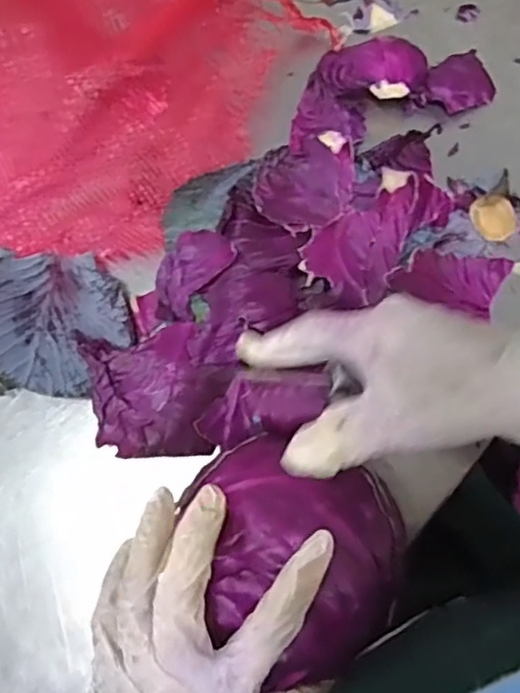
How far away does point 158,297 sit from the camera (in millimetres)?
467

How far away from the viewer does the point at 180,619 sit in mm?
283

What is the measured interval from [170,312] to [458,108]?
0.923ft

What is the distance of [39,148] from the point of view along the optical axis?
0.500 meters

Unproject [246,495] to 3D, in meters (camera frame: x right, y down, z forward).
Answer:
(-0.007, 0.075, 0.327)

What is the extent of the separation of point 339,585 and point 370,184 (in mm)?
283

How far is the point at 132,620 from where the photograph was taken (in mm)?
298

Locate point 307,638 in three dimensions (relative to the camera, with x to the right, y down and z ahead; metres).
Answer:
(0.022, 0.133, 0.301)

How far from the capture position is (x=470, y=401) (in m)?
0.298

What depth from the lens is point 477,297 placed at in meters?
0.459

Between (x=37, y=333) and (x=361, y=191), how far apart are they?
26.4cm

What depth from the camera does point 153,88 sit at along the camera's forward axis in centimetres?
49.9

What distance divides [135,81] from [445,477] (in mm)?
387

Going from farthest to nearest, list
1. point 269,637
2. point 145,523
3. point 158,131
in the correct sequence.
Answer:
point 158,131
point 145,523
point 269,637

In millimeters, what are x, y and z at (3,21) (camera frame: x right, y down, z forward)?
(-200, -253, 470)

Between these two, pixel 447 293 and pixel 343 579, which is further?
pixel 447 293

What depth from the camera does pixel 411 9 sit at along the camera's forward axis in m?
0.513

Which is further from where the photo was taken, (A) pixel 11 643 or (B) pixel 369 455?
(A) pixel 11 643

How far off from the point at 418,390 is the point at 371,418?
1.06 inches

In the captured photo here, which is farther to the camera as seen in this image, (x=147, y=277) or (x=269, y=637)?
(x=147, y=277)

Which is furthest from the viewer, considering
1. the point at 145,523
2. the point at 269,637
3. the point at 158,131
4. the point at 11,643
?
the point at 158,131

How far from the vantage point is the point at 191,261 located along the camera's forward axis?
46.4 centimetres

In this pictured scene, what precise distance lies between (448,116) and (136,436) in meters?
0.347
